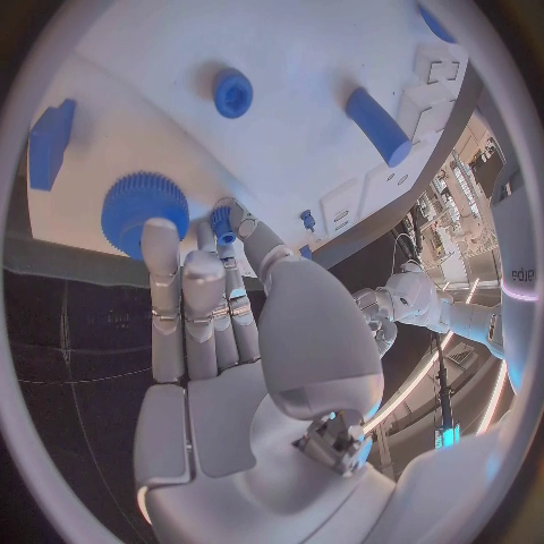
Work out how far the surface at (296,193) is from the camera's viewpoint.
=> 13.5 centimetres
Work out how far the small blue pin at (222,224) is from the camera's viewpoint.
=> 11.6 centimetres
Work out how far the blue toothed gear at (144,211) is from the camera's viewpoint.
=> 6.9 centimetres
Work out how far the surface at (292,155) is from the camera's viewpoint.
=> 9.3 centimetres
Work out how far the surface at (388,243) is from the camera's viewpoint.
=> 61.4 centimetres
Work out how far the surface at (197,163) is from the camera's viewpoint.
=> 7.8 centimetres
